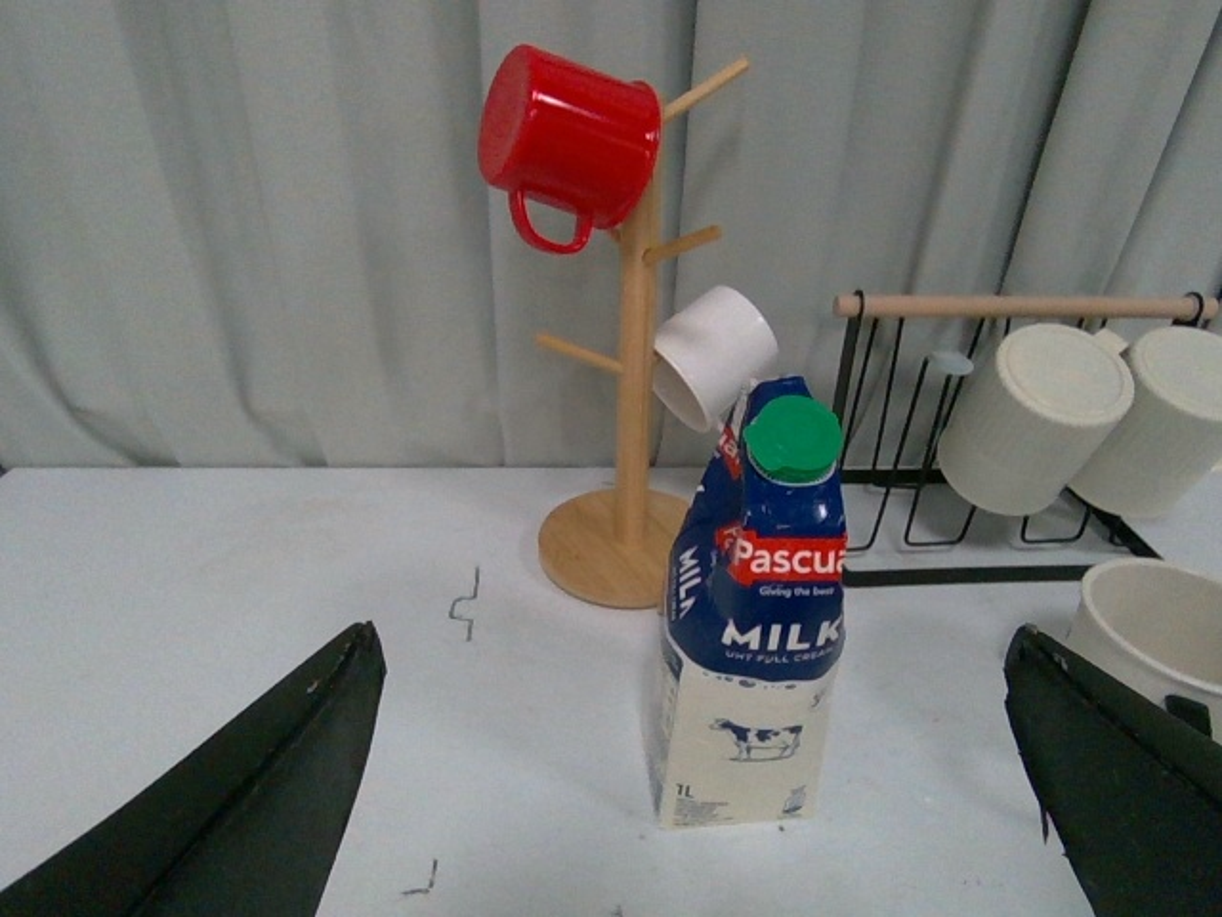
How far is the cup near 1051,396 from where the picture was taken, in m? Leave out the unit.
0.416
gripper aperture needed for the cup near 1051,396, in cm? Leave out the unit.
7.6
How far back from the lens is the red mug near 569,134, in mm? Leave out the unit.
352
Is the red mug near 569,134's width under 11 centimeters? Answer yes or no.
yes
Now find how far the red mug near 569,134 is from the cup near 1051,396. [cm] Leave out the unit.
29.3
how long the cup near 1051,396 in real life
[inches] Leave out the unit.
4.8
